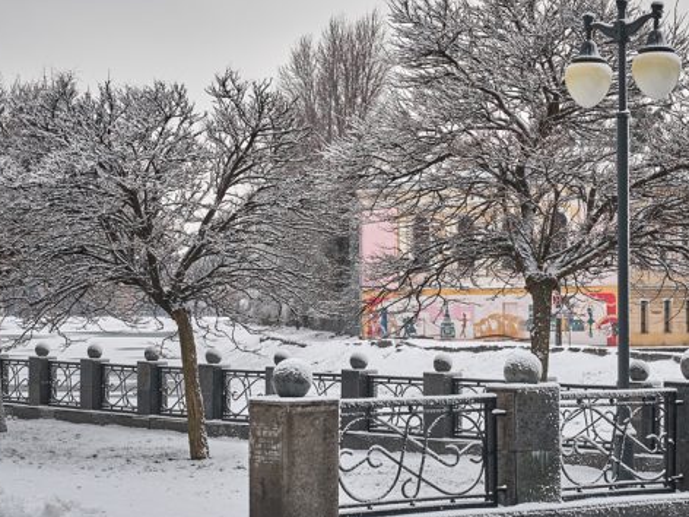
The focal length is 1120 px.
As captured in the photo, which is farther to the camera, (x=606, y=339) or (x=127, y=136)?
(x=606, y=339)

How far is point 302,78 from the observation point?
53.1 meters

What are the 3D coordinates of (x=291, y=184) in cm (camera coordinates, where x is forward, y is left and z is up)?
(1740, 82, 114)

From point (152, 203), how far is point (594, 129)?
7689mm

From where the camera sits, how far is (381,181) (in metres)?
20.4

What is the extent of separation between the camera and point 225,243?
17.2m

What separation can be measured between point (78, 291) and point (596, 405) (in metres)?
9.41

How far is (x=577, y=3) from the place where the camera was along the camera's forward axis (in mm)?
18956

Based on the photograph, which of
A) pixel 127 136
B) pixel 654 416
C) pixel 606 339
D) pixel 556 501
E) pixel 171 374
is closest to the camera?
pixel 556 501

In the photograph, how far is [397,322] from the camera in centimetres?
4542

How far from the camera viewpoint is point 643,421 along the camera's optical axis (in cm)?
1459

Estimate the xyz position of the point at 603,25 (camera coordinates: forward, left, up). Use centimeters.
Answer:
(1184, -277, 250)

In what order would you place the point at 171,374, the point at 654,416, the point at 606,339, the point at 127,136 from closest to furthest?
the point at 654,416
the point at 127,136
the point at 171,374
the point at 606,339

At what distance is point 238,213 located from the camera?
17450 mm

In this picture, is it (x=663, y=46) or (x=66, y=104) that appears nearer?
(x=663, y=46)

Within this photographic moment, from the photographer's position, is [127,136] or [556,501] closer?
[556,501]

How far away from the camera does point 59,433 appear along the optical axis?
2212 centimetres

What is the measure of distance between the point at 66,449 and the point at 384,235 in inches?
1175

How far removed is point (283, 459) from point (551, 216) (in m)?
11.6

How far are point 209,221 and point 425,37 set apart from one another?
200 inches

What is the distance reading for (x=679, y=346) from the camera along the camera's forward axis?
156ft

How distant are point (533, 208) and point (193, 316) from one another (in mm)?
6020

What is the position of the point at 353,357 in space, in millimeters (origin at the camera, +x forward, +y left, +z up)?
(18665, -160, -1646)
